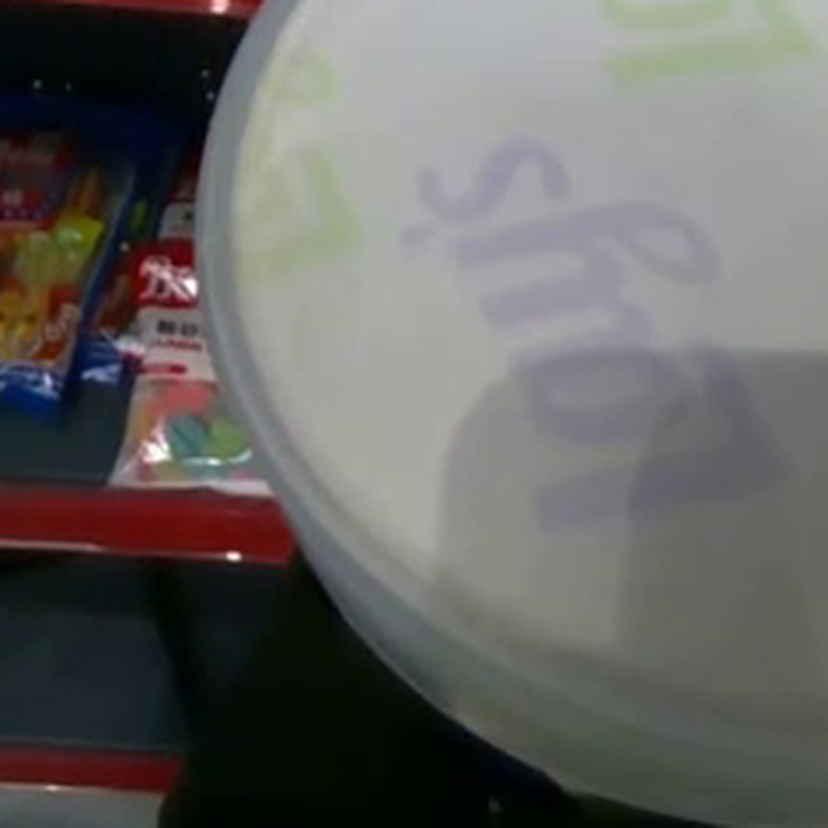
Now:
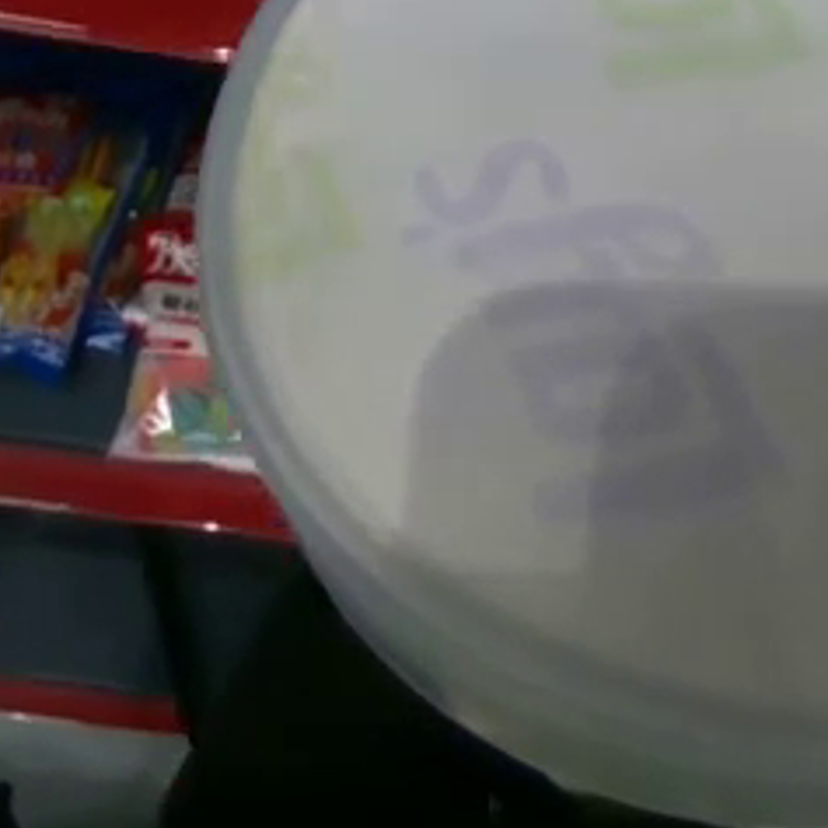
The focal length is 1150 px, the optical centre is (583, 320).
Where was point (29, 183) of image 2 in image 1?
[17, 219]
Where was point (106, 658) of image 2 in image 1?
[122, 718]
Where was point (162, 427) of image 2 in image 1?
[161, 456]
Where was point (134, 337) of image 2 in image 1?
[130, 366]
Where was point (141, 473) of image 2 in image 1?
[143, 503]
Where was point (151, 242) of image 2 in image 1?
[144, 269]
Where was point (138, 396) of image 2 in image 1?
[136, 425]
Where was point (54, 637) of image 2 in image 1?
[67, 700]
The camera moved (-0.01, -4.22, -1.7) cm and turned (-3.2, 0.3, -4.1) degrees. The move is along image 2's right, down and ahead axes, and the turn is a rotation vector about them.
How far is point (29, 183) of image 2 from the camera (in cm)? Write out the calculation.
Match in image 1: (17, 219)
Lens distortion: small
Corrected for the turn = (17, 219) rotated by (3.2, -0.3, 4.1) degrees = (16, 113)
Shift in y = 113 − 183 = -70 px
Pixels from centre = 113 − 320 = -207 px
Depth = (focal length × move down − pixels from centre × move ahead) ÷ shift = (1150 × (-4.22) − (-207) × (-1.7)) ÷ (-70) = (-4853 − 351.9) ÷ (-70) = -5204.9 ÷ (-70) = 74.4 cm
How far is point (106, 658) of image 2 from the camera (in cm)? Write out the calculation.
Match in image 1: (122, 718)
Lens distortion: small
Corrected for the turn = (122, 718) rotated by (3.2, -0.3, 4.1) degrees = (98, 615)
Shift in y = 615 − 658 = -43 px
Pixels from centre = 615 − 320 = 295 px
Depth = (focal length × move down − pixels from centre × move ahead) ÷ shift = (1150 × (-4.22) − 295 × (-1.7)) ÷ (-43) = (-4853 − (-501.5)) ÷ (-43) = -4351.5 ÷ (-43) = 101.2 cm
